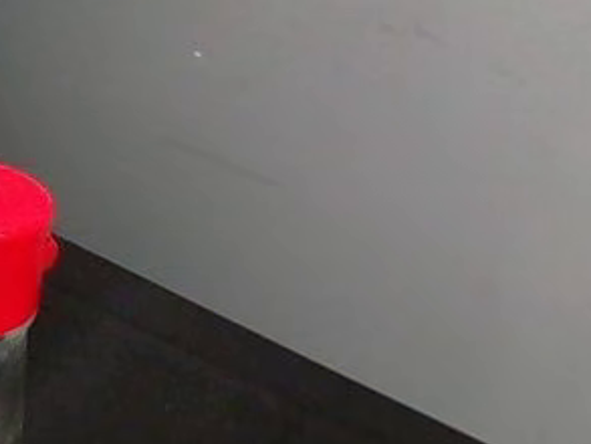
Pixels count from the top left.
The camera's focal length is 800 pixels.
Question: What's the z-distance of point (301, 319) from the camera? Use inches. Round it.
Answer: roughly 31 in

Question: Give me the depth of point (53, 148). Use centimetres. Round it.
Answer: roughly 82 cm

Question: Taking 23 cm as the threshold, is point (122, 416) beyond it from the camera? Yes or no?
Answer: yes

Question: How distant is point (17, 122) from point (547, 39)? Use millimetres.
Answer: roughly 526 mm

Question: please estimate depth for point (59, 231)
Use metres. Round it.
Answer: roughly 0.85 m

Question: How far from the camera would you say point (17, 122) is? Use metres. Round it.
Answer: roughly 0.82 m

